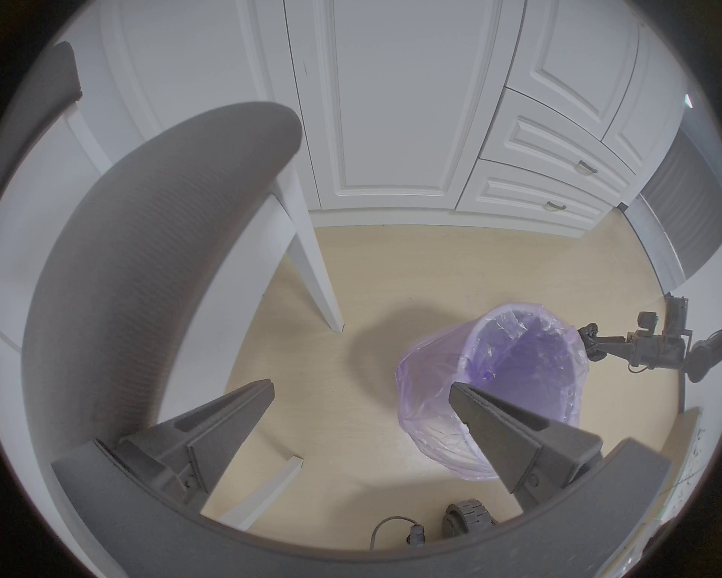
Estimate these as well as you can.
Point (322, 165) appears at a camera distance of 40.7 centimetres.
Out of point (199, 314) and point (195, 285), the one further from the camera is point (199, 314).
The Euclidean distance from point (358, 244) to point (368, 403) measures 43.5 centimetres.
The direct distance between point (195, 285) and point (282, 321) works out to 46.1 centimetres.
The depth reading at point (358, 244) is 58.4 centimetres.
